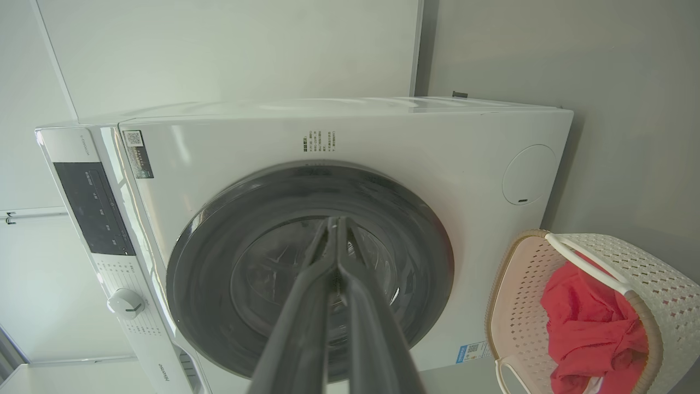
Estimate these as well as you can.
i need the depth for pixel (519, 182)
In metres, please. about 0.477 m
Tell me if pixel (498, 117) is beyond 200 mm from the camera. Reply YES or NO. YES
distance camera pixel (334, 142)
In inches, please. about 15.9 in
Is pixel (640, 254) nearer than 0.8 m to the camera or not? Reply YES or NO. YES
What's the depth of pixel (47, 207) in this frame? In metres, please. about 1.119 m
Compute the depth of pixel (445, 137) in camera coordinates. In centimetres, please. about 42.8 cm
